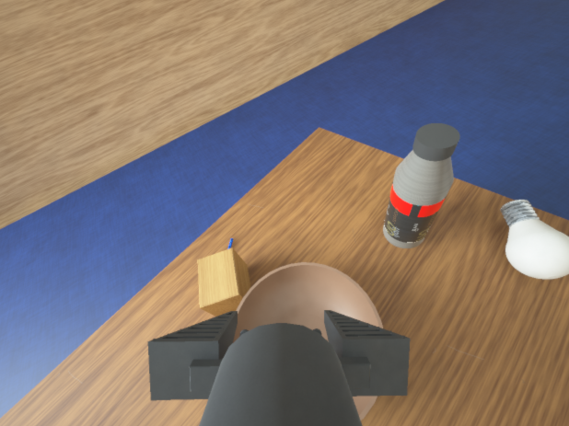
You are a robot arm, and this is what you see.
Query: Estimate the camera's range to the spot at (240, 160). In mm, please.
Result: Close to 452 mm.
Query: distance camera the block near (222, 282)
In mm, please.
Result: Depth: 263 mm.
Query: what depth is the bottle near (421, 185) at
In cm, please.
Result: 20.8 cm, roughly.
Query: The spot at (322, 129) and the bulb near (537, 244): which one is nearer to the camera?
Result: Closer: the bulb near (537, 244)
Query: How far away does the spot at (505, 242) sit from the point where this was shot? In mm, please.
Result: 273 mm from the camera.
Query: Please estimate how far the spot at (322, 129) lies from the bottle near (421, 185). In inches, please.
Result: It's about 11.1 in.
